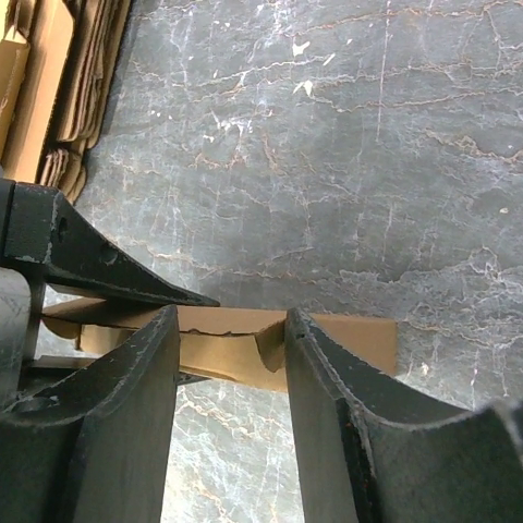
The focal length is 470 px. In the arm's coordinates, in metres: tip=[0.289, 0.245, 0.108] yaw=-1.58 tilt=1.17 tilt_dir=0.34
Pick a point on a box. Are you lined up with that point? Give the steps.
Box: at (232, 349)
Where the gripper would land if it went straight down: (256, 317)
Offset right in the image ≈ -0.008 m
Offset up in the image ≈ -0.010 m
Image right, in the arm's axes = (cos(yaw), sin(yaw)) = (cos(-1.58), sin(-1.58)) = (-0.009, -1.000)
Image up, in the arm's axes = (-sin(yaw), cos(yaw)) = (1.000, -0.009)
Move = offset right × image right + offset up × image up = -0.008 × (-0.009, -1.000) + (-0.010) × (1.000, -0.009) = (-0.010, 0.008) m
New position = tip + move = (0.289, 0.245) + (-0.010, 0.008) = (0.279, 0.253) m
Distance to move = √((-0.010)² + 0.008²) = 0.013 m
Lined up (within 0.02 m)? 0.013 < 0.02, so yes
